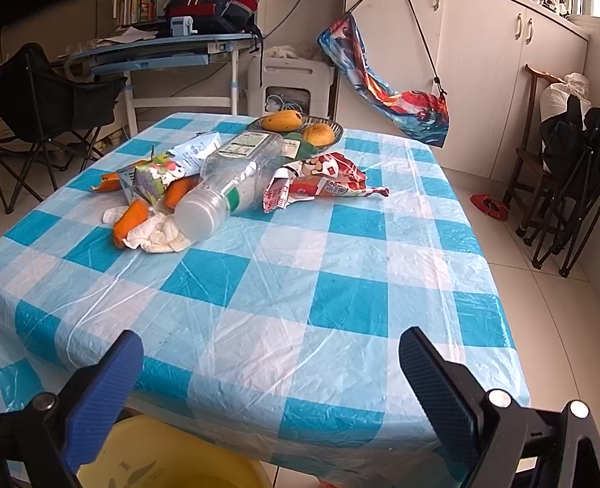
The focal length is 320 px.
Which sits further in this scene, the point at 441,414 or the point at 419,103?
the point at 419,103

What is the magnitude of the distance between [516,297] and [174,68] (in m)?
1.79

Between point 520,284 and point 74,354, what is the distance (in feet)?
3.86

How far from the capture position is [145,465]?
0.32 metres

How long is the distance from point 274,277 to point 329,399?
0.10m

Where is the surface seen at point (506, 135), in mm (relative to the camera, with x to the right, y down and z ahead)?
(947, -483, 1193)

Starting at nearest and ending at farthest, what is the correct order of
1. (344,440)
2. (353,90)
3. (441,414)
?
(441,414) → (344,440) → (353,90)

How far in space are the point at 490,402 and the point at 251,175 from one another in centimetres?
25.8

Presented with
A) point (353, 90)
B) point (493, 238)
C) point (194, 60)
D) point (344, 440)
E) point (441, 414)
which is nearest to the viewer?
point (441, 414)

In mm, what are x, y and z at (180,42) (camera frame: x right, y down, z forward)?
(-418, -738, 952)

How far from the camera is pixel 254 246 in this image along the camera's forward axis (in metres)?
0.27

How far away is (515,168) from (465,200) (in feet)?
0.98

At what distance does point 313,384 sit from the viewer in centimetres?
16.8

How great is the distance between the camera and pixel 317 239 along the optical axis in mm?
284

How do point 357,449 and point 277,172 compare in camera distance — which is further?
point 277,172

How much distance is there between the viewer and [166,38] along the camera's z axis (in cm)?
91.9

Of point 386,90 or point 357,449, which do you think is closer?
point 357,449

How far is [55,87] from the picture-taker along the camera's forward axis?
72.5cm

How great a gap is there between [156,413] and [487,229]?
1317mm

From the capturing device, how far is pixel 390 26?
40.30 inches

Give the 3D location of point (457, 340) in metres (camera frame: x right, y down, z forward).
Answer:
(0.110, 0.066, 0.197)

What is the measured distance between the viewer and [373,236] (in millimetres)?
294

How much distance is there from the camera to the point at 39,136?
2.459 ft
